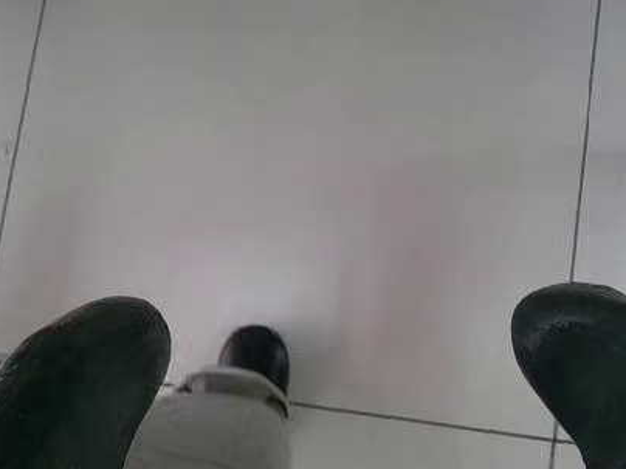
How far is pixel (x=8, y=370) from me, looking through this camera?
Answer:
7.2cm
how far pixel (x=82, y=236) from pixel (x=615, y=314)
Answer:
58.6cm
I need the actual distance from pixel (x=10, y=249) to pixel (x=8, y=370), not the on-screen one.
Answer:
59.1cm
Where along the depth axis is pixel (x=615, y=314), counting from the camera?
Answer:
8.2cm
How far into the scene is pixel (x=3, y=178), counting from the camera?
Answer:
61.4cm
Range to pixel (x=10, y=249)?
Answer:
60.1cm
